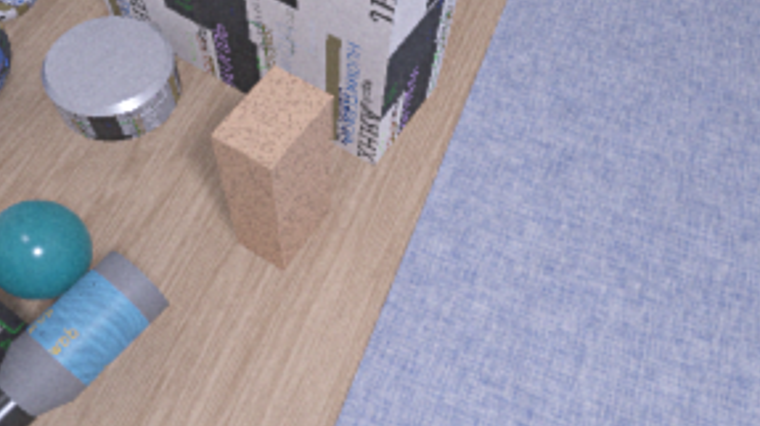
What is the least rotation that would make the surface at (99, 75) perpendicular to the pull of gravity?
0 deg
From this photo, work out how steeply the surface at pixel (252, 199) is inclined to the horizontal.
90 deg
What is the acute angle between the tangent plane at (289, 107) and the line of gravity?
90 deg
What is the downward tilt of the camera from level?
60 deg
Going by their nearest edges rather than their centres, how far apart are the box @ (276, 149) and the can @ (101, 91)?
3.7 inches
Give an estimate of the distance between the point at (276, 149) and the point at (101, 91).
6.7 inches
